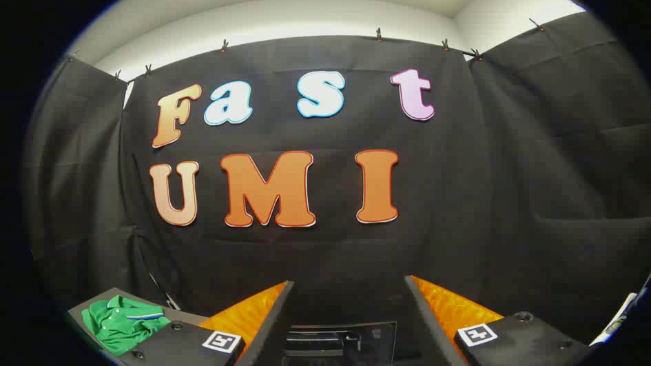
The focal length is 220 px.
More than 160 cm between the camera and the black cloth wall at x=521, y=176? no
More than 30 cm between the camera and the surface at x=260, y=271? yes
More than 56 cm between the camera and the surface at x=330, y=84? yes
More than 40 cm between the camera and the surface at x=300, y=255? yes
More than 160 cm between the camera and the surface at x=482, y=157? no
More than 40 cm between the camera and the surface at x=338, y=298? yes
